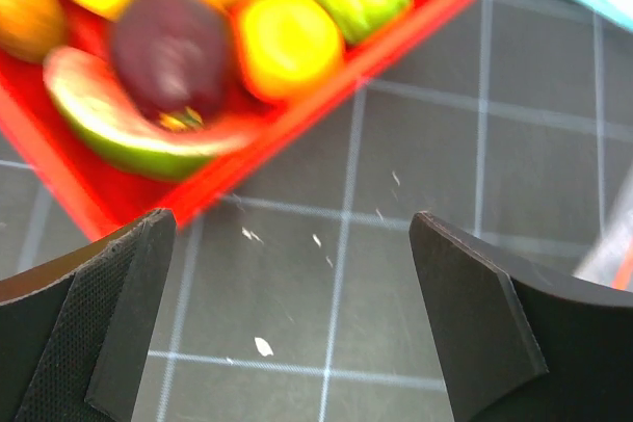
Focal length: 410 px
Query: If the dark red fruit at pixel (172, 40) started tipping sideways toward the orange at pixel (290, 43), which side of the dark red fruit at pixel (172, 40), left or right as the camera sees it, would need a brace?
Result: right
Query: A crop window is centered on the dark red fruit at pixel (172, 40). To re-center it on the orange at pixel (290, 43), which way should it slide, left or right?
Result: right
